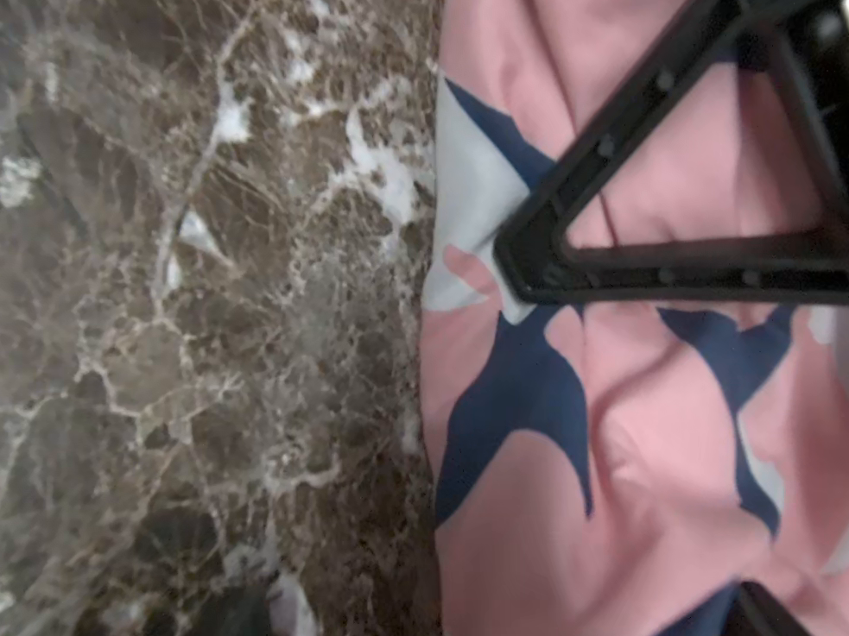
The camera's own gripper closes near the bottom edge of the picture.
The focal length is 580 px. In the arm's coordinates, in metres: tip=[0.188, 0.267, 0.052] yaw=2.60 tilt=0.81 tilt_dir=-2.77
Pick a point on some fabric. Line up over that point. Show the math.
Fabric: at (662, 449)
Spot straight below the gripper: (391, 558)
Offset right in the picture ~ 0.034 m
Offset up in the picture ~ 0.024 m
Picture right, in the arm's axes = (cos(yaw), sin(yaw)) = (cos(2.60), sin(2.60)) = (-0.857, 0.516)
Picture up, in the arm's axes = (-sin(yaw), cos(yaw)) = (-0.516, -0.857)
Move = offset right * picture right + offset up * picture up = 0.034 * (-0.857, 0.516) + 0.024 * (-0.516, -0.857) = (-0.042, -0.003) m
Target = tip + move = (0.188, 0.267) + (-0.042, -0.003) = (0.146, 0.264) m
Length of the move = sqrt((-0.042)**2 + (-0.003)**2) = 0.042 m
Lined up before the move (within 0.02 m)? 0.042 >= 0.02, so no
